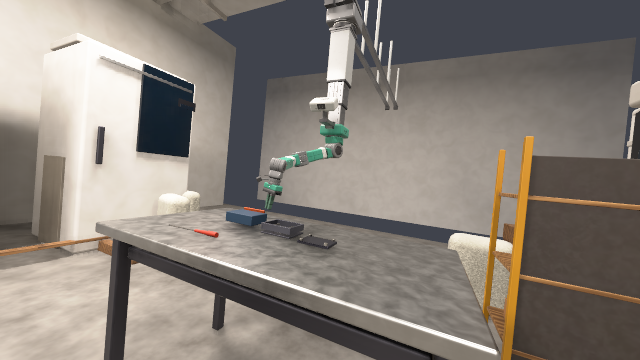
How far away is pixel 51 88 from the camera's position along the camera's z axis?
3013 millimetres

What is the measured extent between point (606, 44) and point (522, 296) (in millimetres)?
7766

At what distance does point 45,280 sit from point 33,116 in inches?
125.73

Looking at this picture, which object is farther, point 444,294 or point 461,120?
point 461,120

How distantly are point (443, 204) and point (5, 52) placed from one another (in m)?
9.026

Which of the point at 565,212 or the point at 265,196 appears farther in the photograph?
the point at 265,196

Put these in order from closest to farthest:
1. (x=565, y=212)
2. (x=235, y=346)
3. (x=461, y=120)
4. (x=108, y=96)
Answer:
1. (x=565, y=212)
2. (x=235, y=346)
3. (x=108, y=96)
4. (x=461, y=120)

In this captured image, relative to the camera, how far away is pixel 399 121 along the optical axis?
7221 millimetres

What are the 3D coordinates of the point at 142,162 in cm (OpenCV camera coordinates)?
(-243.1, -24.0, 322.7)

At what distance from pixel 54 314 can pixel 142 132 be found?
88.23 inches

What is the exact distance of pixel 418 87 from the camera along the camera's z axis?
7.015 meters

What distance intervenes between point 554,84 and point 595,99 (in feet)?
2.782

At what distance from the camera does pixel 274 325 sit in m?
1.767

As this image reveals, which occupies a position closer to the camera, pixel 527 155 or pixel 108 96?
pixel 527 155

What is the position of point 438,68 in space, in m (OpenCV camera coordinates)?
(3.420, -3.218, 6.800)

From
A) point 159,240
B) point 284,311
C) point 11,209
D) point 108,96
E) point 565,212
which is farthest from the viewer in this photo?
point 11,209

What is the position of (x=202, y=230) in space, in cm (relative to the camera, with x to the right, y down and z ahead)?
(-50.6, 21.7, 101.4)

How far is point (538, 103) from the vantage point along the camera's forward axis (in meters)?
5.839

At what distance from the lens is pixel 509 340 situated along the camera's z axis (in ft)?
4.067

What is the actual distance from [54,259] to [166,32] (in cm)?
508.4

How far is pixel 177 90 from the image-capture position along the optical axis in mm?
3539

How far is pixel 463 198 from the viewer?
6.464 m

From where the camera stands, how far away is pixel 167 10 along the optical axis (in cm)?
531.2
